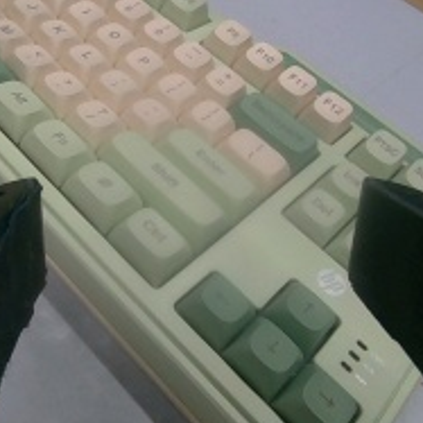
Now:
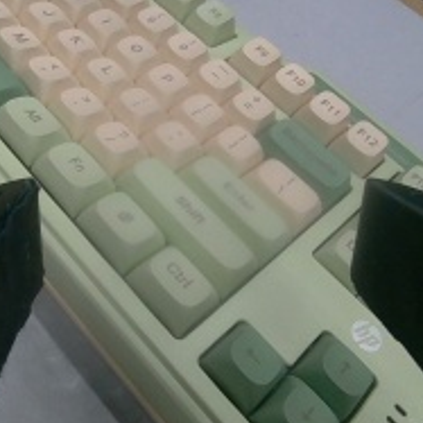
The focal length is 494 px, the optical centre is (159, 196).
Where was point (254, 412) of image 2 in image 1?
[225, 348]
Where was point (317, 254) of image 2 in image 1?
[286, 212]
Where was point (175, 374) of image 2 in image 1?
[153, 319]
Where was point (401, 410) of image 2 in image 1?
[362, 345]
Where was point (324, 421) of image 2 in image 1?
[288, 352]
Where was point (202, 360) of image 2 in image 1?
[177, 306]
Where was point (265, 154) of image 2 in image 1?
[236, 125]
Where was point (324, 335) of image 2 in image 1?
[291, 283]
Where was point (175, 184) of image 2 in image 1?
[151, 153]
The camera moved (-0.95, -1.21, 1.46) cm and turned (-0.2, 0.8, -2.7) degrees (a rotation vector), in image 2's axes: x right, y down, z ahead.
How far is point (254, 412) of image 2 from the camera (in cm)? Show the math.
Match in image 1: (225, 348)
Lens distortion: small
Corrected for the turn = (225, 348) rotated by (0.2, -0.8, 2.7) degrees = (211, 349)
Shift in y = 349 - 412 = -63 px
Pixels from centre = 349 - 196 = 153 px
Depth = (focal length * move down - pixels from centre * move ahead) / shift = (494 * (-1.21) - 153 * 1.46) / (-63) = (-597.74 - 223.38) / (-63) = -821.12 / (-63) = 13.0 cm
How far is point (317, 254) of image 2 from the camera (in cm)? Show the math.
Match in image 1: (286, 212)
Lens distortion: small
Corrected for the turn = (286, 212) rotated by (0.2, -0.8, 2.7) degrees = (278, 216)
Shift in x = 278 - 317 = -39 px
Pixels from centre = 278 - 159 = 119 px
Depth = (focal length * move right - pixels from centre * move ahead) / shift = (494 * (-0.95) - 119 * 1.46) / (-39) = (-469.3 - 173.74) / (-39) = -643.04 / (-39) = 16.5 cm
